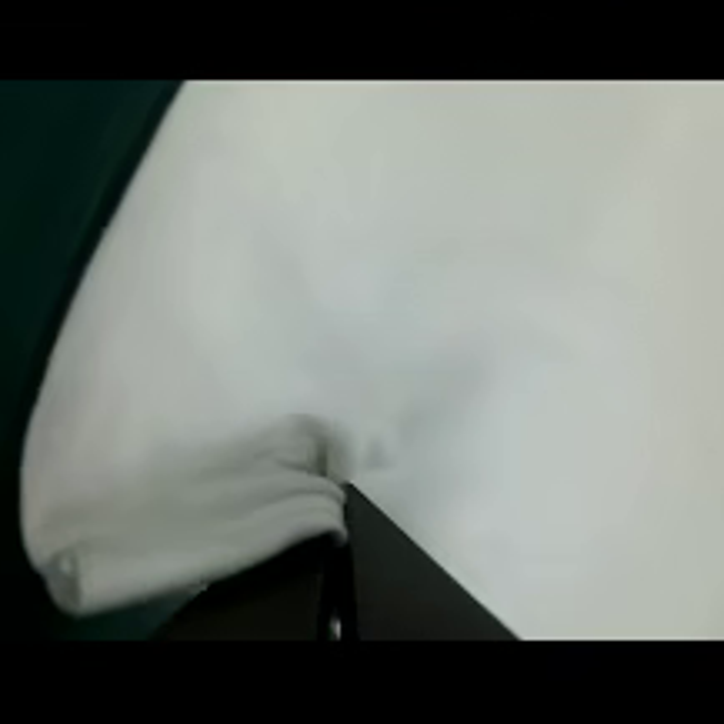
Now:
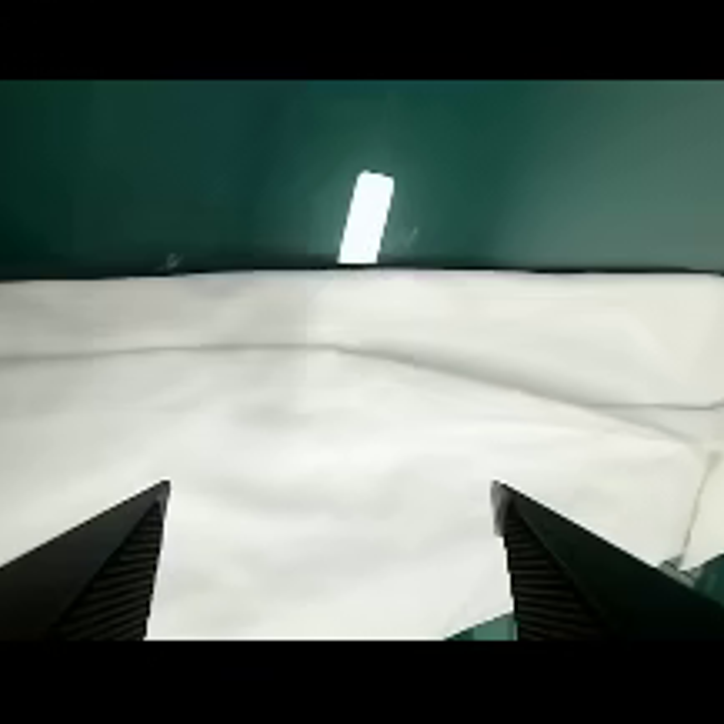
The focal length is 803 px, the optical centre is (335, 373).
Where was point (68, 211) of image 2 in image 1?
out of view
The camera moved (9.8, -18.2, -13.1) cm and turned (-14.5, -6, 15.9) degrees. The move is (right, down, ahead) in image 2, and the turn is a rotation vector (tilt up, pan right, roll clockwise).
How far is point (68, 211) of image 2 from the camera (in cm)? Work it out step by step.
Match in image 1: out of view, so can't triangulate
Estimated depth ≈ 22.0 cm
